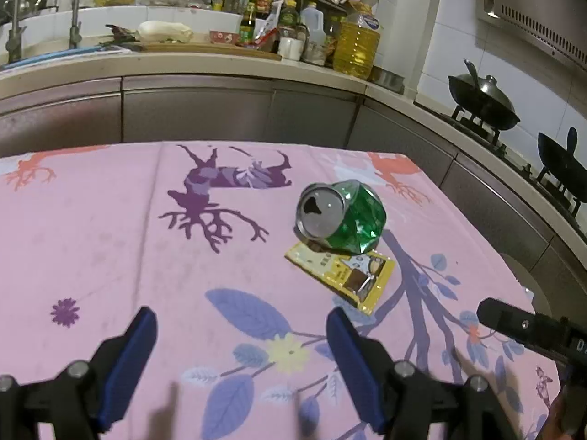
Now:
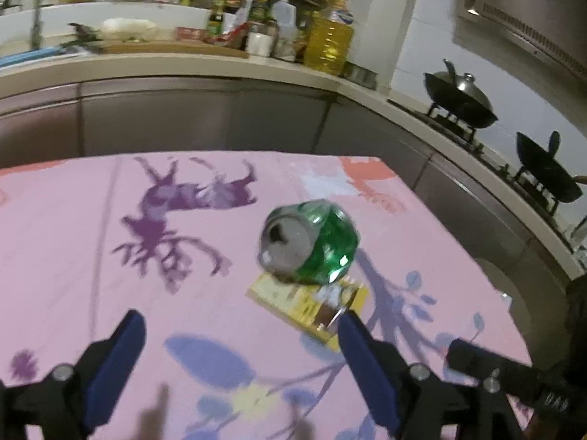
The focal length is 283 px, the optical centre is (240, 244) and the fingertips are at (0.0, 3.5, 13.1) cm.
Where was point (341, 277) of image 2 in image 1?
[370, 250]
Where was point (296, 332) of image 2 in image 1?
[330, 293]
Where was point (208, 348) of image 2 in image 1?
[246, 302]
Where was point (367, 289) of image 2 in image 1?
[394, 263]
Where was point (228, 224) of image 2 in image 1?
[266, 201]
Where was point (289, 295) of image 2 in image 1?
[322, 261]
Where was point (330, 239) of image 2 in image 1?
[359, 216]
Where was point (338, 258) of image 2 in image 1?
[367, 232]
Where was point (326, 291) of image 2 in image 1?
[356, 260]
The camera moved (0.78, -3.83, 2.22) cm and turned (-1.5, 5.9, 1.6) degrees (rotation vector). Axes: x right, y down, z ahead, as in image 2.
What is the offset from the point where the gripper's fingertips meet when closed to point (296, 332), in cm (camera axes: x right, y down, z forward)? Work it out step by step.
In image 1: (330, 293)
Lens distortion: small
With the camera's turn undone = (330, 293) rotated by (1.5, -5.9, -1.6) degrees = (300, 282)
Parallax in y = 282 − 332 = -50 px
Pixels from centre = 282 − 244 = 38 px
Depth = (focal length × move down − pixels from centre × move ahead) / parallax = (283 × (-3.83) − 38 × 2.22) / (-50) = (-1083.89 − 84.36) / (-50) = -1168.25 / (-50) = 23.4 cm
Right of the camera ≈ 4.9 cm
Down from the camera ≈ 7.7 cm
From the fingertips = (right, down, depth) − fingertips = (4.9, 7.7, 23.4) − (0.0, 3.5, 13.1) = (4.9, 4.2, 10.3) cm
Would the fingertips close on that exact spot? no
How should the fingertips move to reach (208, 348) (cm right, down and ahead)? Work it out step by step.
In image 1: (246, 302)
Lens distortion: too large to triangulate
Depth by eye ≈ 20.4 cm
Right of the camera ≈ -2.5 cm
Down from the camera ≈ 7.9 cm
From the fingertips = (right, down, depth) − fingertips = (-2.5, 7.9, 20.4) − (0.0, 3.5, 13.1) = (-2.5, 4.4, 7.3) cm
Would the fingertips close on that exact spot? no
